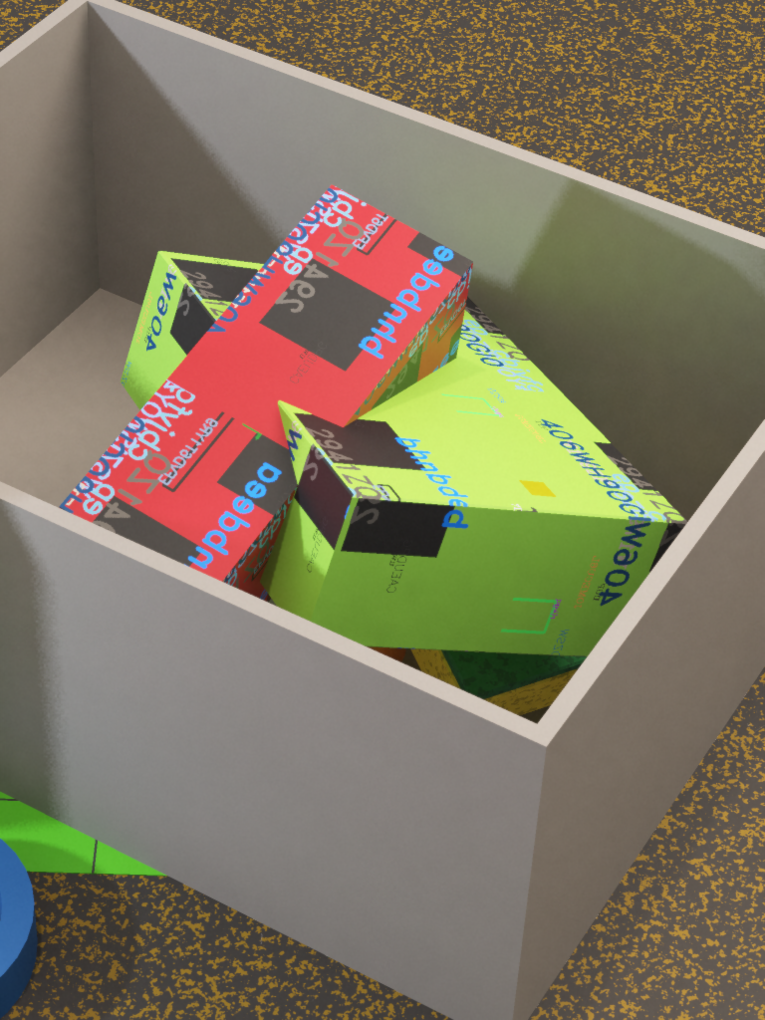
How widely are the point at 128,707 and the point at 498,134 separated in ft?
1.799

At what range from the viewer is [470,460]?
3.248 ft

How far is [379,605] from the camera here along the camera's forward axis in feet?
3.147

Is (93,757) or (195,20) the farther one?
(195,20)

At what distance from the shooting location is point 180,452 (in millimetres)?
969

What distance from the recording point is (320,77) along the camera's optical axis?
1.145 m

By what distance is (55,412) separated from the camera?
4.020 ft

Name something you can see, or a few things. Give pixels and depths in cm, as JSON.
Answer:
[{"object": "box", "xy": [437, 494], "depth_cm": 95.2}]

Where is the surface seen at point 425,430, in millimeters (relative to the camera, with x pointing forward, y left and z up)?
(1003, -17, 31)

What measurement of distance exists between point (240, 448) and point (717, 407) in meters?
0.256

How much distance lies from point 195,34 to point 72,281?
161 mm

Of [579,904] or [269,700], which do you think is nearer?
[269,700]

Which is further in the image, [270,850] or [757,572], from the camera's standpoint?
[757,572]

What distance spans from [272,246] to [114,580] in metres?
0.326

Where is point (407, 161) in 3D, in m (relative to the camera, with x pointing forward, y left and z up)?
(1.139, -0.011, 0.154)

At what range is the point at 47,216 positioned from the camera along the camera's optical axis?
4.018ft

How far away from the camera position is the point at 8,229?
1.198 meters

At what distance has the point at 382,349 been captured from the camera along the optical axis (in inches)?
39.41
